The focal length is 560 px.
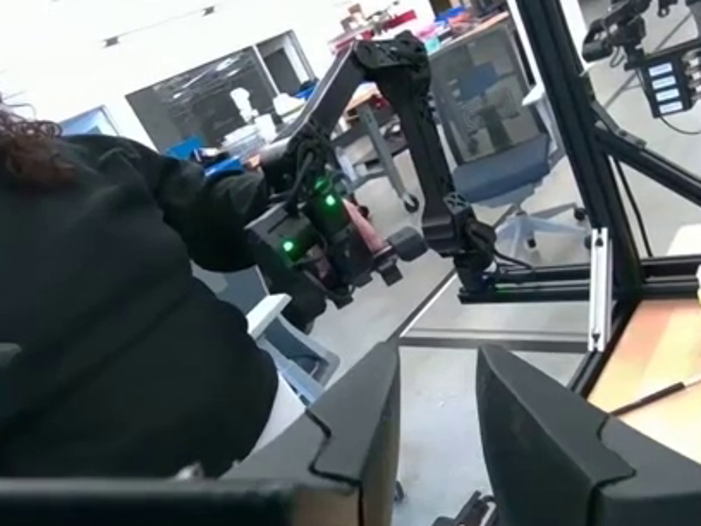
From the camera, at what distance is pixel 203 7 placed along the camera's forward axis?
473.1 cm

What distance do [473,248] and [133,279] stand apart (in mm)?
481

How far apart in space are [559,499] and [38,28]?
4849mm

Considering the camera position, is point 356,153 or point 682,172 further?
point 356,153

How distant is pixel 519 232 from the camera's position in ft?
9.50

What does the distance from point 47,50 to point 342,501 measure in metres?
4.80

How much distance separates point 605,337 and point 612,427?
63.8 centimetres

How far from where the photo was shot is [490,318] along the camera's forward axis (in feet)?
8.18

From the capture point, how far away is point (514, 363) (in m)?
0.09

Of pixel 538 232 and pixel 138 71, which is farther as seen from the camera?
pixel 138 71

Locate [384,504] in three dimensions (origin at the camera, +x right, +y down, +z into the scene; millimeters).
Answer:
(5, 37, 85)

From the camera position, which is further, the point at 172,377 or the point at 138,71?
the point at 138,71

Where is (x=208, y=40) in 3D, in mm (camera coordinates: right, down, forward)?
(-1168, -1849, 4754)

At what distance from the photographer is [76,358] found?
53.6 cm

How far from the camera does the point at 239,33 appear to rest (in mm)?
4881

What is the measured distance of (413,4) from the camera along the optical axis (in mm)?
5283

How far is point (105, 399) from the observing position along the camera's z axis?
544 millimetres

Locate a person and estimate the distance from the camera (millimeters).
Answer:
(48, 311), 527 millimeters
